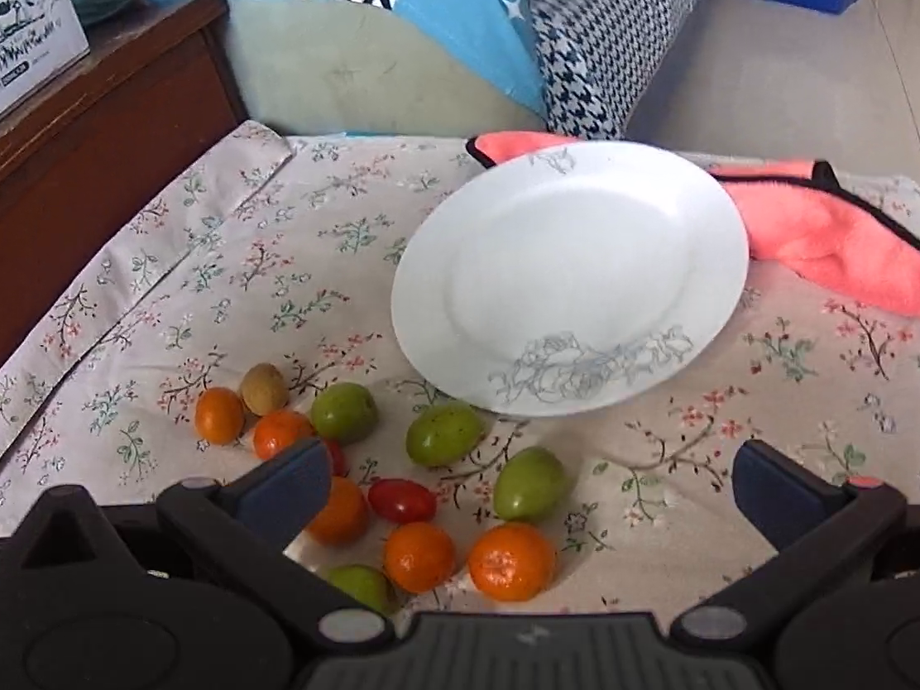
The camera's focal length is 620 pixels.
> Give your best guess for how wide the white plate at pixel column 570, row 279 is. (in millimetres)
Roughly 202 millimetres
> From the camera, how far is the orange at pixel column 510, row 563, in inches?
Roughly 8.5 inches
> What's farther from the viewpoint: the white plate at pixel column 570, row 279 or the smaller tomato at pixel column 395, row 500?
The white plate
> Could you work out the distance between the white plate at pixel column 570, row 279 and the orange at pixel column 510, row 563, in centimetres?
Roughly 17.6 centimetres
